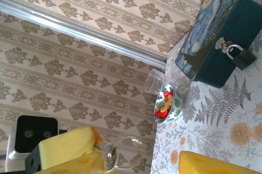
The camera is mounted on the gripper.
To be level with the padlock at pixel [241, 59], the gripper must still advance 23.7 cm.
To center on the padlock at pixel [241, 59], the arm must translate right.
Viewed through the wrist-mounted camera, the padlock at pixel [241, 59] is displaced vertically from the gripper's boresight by 0.5 cm up.
